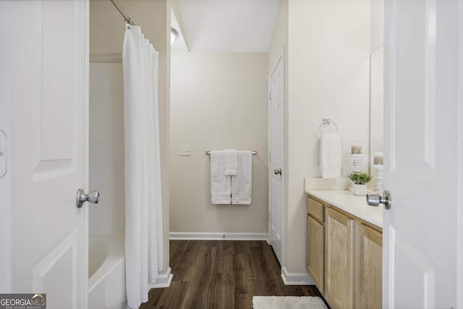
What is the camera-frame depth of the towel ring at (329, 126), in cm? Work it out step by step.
Edges: (319, 127), (337, 127)
True size parallel to the image plane ~ 14.8 cm
Size in the image = 337 - 319 = 18 px
Focal length ~ 240 px
Depth = focal length * true size / size in the image = 240 * 14.8 / 18 = 197.3 cm
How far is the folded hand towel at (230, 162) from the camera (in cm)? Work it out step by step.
Edges: (230, 149), (230, 175)
True size parallel to the image plane ~ 32.5 cm
Size in the image = 175 - 149 = 26 px
Depth = focal length * true size / size in the image = 240 * 32.5 / 26 = 300.0 cm
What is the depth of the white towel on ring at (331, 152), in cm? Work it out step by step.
Edges: (330, 132), (330, 178)
True size parallel to the image plane ~ 35.7 cm
Size in the image = 178 - 132 = 46 px
Depth = focal length * true size / size in the image = 240 * 35.7 / 46 = 186.3 cm
